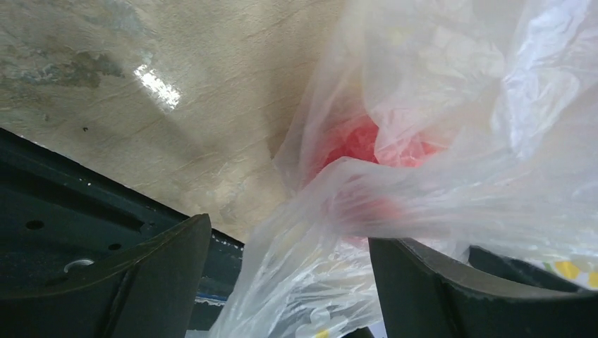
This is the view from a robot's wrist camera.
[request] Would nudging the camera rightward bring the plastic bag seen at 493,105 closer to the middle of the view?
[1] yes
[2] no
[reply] [1]
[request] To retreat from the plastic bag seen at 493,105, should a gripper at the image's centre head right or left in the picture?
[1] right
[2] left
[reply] [2]
